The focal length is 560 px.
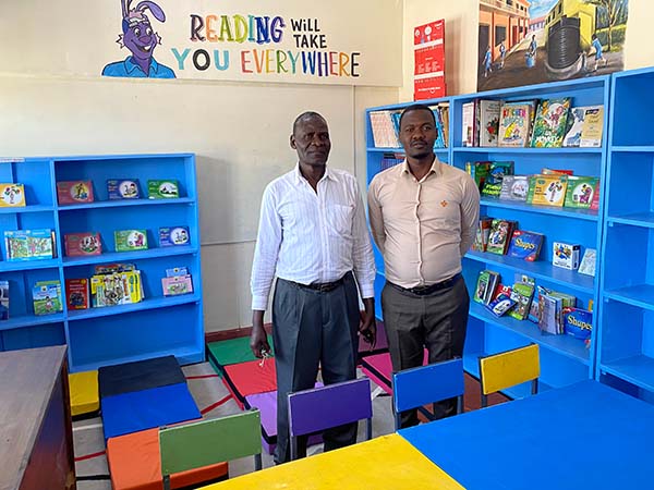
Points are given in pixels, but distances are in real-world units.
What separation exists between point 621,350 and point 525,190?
43.3 inches

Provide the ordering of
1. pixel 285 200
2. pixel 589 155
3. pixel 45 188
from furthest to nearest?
pixel 45 188
pixel 589 155
pixel 285 200

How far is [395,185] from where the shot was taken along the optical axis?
260cm

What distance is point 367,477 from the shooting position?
1511 mm

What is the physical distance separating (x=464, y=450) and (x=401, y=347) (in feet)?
3.28

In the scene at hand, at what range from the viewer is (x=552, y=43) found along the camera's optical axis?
3.28 metres

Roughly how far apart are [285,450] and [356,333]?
1.99 ft

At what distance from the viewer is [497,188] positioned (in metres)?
3.67

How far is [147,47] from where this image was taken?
13.0ft

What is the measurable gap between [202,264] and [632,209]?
297 cm

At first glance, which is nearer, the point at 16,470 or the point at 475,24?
the point at 16,470

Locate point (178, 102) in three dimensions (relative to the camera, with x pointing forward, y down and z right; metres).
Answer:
(4.13, -1.04, -1.09)

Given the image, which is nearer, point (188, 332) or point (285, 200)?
point (285, 200)

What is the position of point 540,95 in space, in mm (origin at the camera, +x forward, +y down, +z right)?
(3404, -905, 1287)

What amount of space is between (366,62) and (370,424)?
339 cm

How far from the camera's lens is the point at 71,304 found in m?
3.87

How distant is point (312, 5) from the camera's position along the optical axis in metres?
4.41

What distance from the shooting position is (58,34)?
12.2ft

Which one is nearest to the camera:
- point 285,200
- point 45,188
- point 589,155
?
point 285,200

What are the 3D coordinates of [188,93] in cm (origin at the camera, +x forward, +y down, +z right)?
(415, -112, -102)

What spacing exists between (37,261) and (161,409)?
1.34m

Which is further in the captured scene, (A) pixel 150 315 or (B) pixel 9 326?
(A) pixel 150 315

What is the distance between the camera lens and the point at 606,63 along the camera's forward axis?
9.72ft
